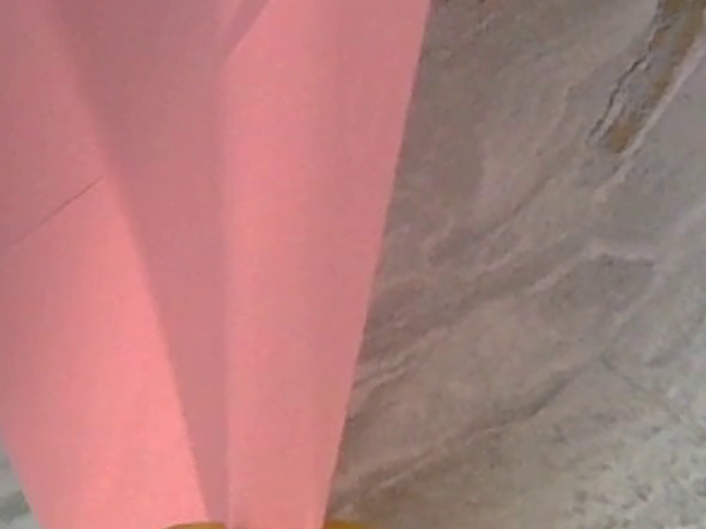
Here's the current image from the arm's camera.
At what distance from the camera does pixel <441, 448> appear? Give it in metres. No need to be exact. About 0.11 m
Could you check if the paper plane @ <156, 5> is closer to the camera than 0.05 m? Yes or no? No
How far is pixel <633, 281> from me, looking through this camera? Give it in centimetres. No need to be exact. About 11 cm
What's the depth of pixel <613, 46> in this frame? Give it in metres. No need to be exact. About 0.11 m
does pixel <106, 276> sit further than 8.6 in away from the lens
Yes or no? No
